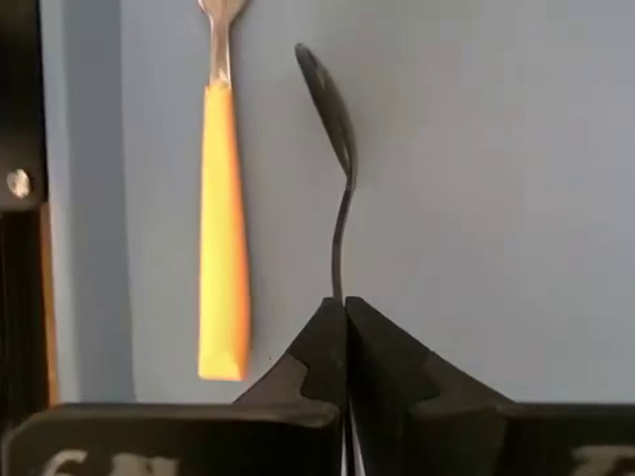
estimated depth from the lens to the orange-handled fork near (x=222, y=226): 16 cm.
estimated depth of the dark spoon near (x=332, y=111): 15 cm.
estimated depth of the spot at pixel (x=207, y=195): 16 cm.
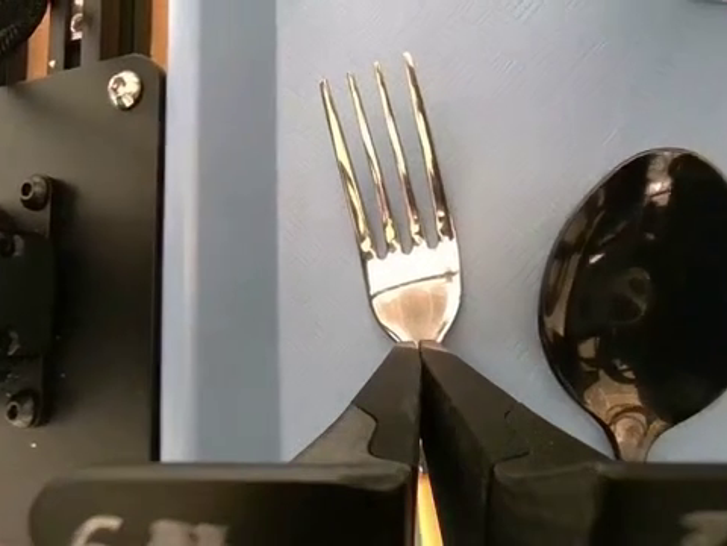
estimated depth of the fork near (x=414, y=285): 11 cm.
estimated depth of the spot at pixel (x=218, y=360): 11 cm.
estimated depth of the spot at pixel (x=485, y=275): 11 cm.
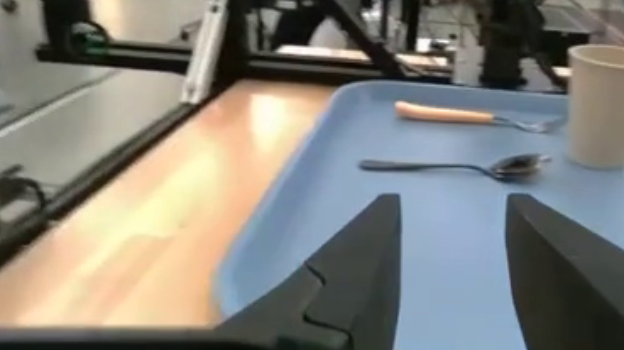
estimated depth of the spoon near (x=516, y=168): 48 cm.
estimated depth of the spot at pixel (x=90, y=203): 46 cm.
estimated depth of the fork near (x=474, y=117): 58 cm.
